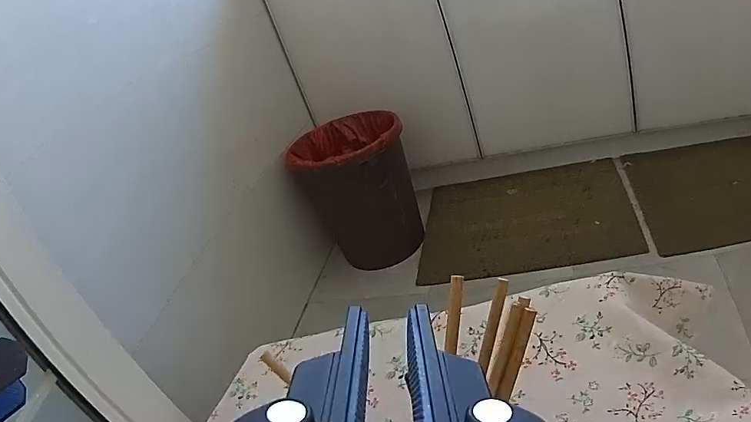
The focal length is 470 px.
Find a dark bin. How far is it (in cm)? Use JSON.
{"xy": [349, 165], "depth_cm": 92.8}
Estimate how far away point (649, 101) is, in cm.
100.0
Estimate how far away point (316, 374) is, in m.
0.10
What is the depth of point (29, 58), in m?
0.46
